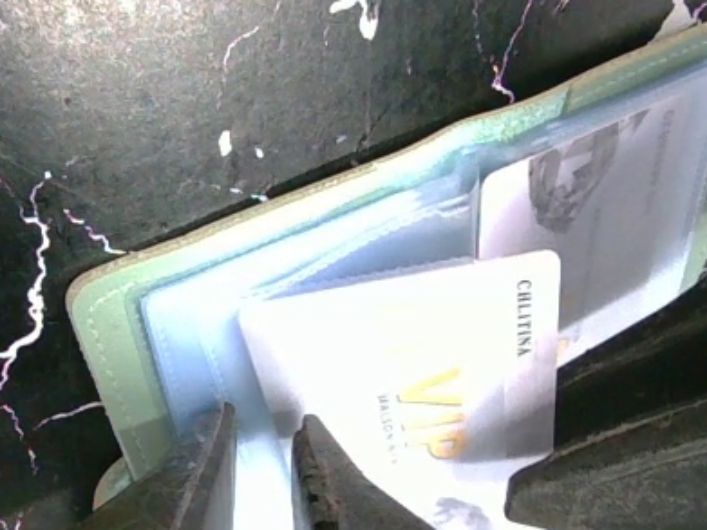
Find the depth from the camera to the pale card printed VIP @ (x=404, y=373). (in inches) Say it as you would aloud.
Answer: six inches
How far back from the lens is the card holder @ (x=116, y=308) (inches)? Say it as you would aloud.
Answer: five inches
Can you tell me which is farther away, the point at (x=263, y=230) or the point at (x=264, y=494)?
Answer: the point at (x=264, y=494)
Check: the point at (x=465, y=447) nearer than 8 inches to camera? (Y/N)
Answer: Y
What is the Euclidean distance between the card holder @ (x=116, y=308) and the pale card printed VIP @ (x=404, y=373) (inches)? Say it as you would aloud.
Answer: two inches
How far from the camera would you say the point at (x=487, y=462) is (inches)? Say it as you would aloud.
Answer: six inches
